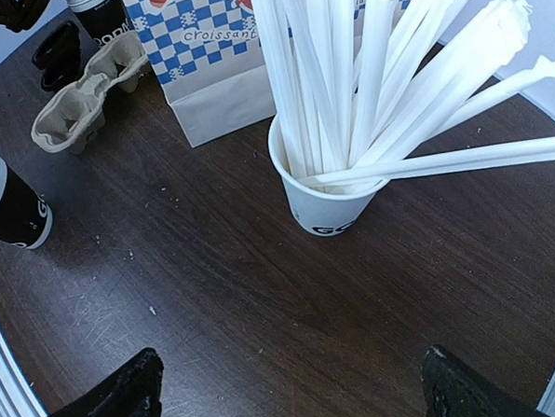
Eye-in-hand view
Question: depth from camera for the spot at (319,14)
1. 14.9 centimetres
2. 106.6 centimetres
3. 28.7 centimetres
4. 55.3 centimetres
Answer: 1. 14.9 centimetres

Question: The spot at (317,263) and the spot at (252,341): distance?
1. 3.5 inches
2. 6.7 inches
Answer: 1. 3.5 inches

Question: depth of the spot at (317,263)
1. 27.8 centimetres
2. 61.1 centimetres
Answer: 1. 27.8 centimetres

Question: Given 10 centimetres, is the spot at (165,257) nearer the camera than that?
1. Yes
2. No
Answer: 2. No

